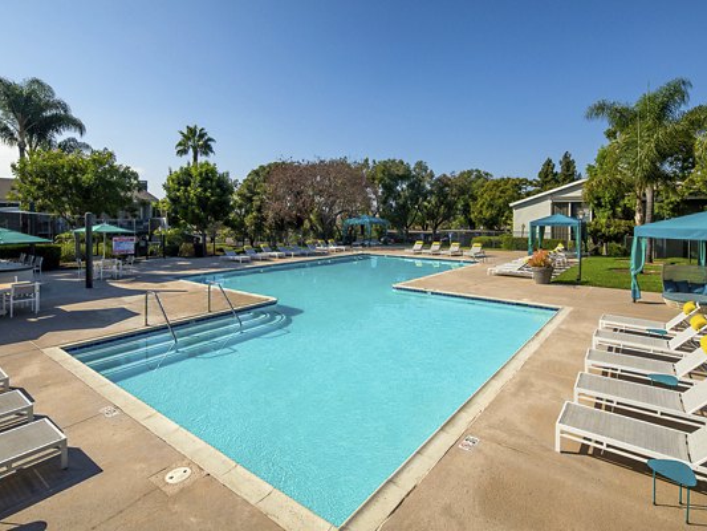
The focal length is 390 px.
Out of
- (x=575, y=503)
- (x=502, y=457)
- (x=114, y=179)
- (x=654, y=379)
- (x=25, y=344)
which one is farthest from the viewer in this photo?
(x=114, y=179)

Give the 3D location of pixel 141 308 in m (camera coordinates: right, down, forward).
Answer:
(-5.51, 1.11, 10.03)

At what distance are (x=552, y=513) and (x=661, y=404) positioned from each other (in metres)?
2.09

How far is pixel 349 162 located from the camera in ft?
102

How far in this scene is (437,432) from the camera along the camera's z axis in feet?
14.0

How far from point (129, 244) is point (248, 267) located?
5284mm

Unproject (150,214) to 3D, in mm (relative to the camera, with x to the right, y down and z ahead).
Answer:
(-22358, -5664, 42517)

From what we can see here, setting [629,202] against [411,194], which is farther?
[411,194]

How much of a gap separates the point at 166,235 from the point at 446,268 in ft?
55.0

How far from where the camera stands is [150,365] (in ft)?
23.7

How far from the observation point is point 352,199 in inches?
1209

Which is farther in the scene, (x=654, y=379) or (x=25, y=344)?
(x=25, y=344)

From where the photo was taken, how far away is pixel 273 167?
31.4m

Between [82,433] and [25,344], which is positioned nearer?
[82,433]

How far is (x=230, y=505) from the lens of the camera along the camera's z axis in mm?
3096

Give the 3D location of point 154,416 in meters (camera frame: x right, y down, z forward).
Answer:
(-2.36, 1.78, 4.59)

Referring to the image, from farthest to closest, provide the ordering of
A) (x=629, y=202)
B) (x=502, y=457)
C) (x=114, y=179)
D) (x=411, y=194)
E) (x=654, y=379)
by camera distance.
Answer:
(x=411, y=194) → (x=629, y=202) → (x=114, y=179) → (x=654, y=379) → (x=502, y=457)

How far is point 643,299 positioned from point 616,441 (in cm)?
963

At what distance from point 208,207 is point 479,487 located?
22.2 meters

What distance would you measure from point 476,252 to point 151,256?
19.2 meters

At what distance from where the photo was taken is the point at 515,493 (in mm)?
3229

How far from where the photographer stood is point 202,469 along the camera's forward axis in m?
3.57

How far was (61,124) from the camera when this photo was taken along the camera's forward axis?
27016 mm
